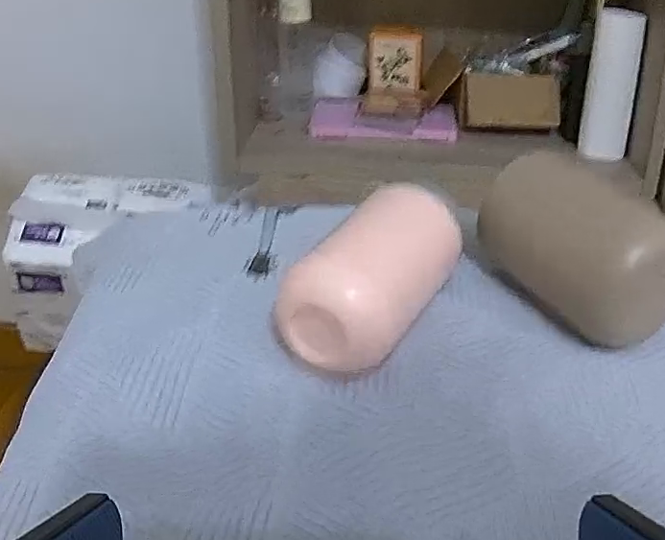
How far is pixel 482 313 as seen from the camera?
15.22 inches

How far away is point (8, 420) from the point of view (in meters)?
1.317

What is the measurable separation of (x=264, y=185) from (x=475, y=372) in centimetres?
48.7

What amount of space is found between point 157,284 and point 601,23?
59.1 cm

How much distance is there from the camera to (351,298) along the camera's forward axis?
315 millimetres

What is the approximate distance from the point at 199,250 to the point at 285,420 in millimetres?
164

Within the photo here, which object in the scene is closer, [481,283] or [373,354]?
[373,354]

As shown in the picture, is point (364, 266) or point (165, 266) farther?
point (165, 266)

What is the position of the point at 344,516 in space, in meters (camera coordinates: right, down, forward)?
(0.005, 0.095, 0.268)

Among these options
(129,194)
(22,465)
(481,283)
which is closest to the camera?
(22,465)

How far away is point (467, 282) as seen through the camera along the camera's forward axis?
415mm

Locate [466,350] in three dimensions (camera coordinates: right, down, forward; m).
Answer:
(0.068, 0.040, 0.359)

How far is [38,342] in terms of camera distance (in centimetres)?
102.1

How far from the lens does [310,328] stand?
32.5 cm

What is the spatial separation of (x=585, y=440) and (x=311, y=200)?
1.725 ft

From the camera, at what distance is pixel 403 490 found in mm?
279

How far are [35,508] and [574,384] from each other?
25.6cm

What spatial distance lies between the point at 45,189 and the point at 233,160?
0.351 metres

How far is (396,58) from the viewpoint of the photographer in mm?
897

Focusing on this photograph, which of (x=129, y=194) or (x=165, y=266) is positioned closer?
(x=165, y=266)

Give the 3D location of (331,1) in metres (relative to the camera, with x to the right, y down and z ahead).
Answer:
(-0.002, -0.373, 0.947)

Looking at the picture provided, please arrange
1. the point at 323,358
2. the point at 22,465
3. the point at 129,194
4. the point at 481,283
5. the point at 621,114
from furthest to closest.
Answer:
the point at 129,194 → the point at 621,114 → the point at 481,283 → the point at 323,358 → the point at 22,465

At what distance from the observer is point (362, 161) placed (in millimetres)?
797
